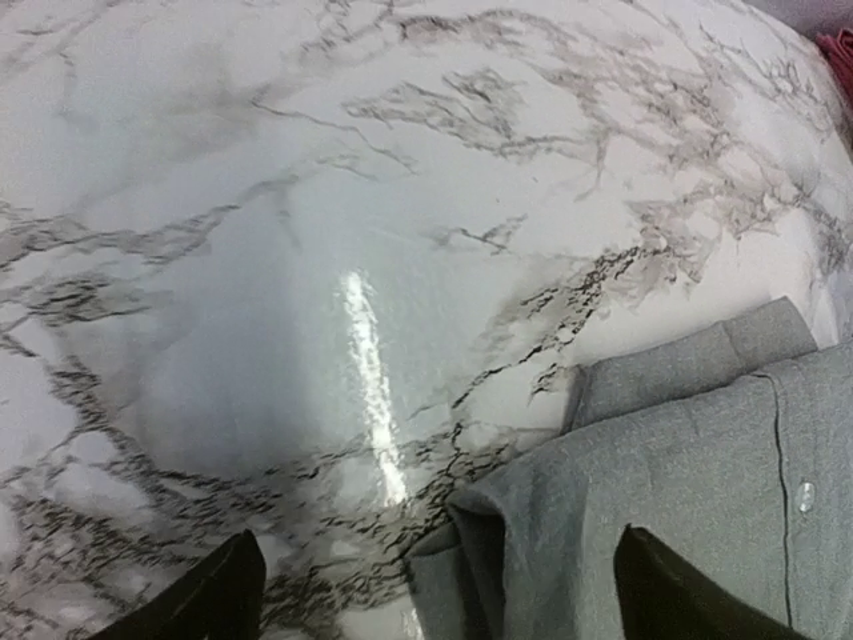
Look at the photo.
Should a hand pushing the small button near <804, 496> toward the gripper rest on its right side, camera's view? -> yes
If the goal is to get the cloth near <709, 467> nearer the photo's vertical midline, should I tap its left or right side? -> right
